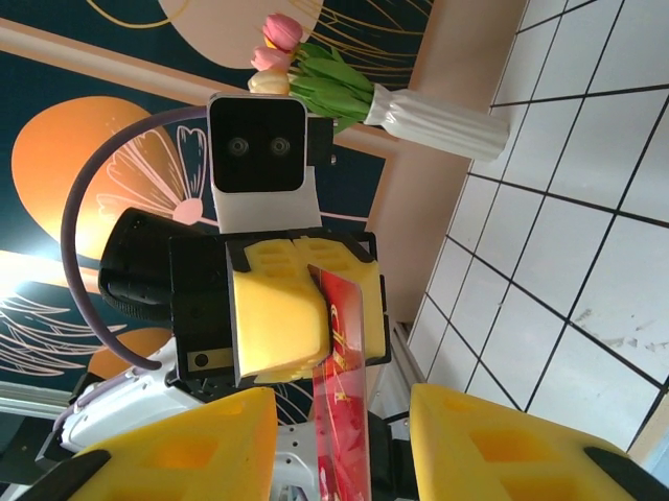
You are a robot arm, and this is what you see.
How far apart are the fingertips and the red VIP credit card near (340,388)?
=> 0.02 m.
